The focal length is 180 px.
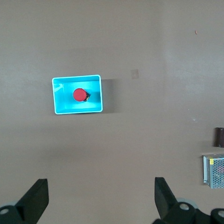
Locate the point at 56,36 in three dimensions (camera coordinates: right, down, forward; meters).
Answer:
(-0.180, -0.245, 0.591)

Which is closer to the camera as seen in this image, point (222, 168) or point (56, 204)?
point (222, 168)

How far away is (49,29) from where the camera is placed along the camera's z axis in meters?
0.590

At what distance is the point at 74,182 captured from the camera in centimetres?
63.2

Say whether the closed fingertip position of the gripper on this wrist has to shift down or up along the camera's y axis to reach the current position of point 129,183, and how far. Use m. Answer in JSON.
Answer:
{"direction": "down", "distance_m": 0.186}

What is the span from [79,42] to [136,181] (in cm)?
50.2

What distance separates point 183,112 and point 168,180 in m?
0.239

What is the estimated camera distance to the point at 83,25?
1.912 ft

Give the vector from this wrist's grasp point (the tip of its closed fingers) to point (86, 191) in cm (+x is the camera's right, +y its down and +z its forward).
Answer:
(-8.1, 21.5, 46.9)

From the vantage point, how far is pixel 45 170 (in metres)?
0.634

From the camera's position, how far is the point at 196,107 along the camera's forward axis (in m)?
0.587

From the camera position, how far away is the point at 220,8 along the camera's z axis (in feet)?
1.818

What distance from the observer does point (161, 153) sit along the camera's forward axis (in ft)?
1.990

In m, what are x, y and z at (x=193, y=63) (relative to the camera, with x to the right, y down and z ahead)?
(0.259, -0.155, 0.575)

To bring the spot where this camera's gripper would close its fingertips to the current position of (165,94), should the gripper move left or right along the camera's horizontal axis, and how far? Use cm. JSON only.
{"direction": "right", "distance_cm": 18.1}

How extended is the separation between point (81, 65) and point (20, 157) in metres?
0.387

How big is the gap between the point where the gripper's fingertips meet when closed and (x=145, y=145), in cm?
46.3

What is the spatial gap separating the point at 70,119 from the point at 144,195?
36.6 centimetres

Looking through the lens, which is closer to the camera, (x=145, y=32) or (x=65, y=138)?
(x=145, y=32)

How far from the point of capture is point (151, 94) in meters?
0.591

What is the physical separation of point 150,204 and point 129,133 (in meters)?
0.263

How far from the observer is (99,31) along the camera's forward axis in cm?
58.2

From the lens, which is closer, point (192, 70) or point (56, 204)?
point (192, 70)

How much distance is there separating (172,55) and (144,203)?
50.8cm

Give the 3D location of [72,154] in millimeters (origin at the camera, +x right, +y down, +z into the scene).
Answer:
(-138, 148, 624)
